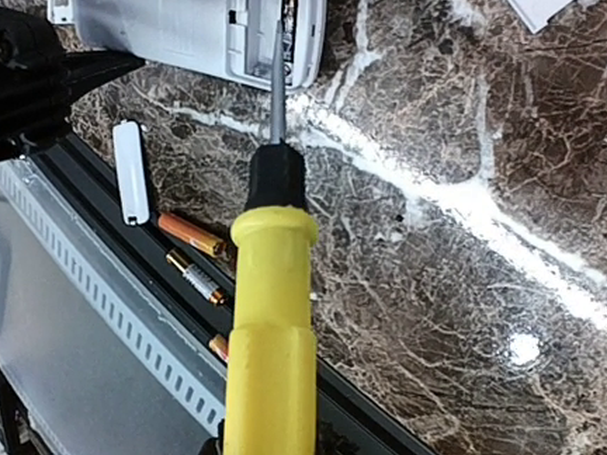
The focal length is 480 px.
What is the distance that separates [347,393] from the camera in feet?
0.76

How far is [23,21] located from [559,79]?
15.7cm

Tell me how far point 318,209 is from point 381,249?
3.3 cm

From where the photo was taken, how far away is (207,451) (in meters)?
0.08

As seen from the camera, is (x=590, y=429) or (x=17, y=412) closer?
(x=590, y=429)

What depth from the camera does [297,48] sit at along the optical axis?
168 millimetres

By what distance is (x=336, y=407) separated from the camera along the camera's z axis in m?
0.24

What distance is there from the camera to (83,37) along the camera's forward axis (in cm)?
21.1

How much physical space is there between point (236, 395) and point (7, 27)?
0.306 ft

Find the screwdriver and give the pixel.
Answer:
[270,340]

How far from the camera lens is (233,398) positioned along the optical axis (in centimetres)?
8.1

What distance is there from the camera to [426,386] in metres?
0.20

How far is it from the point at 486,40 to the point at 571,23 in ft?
0.10

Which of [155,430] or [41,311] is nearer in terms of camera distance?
[155,430]

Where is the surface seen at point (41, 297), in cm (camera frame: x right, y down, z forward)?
(-25.1, 6.9, 41.3)

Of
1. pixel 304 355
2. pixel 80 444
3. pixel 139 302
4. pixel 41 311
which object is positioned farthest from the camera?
pixel 80 444

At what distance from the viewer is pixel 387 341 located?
0.21m

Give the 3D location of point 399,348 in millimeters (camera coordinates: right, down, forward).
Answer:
(43, 54, 206)
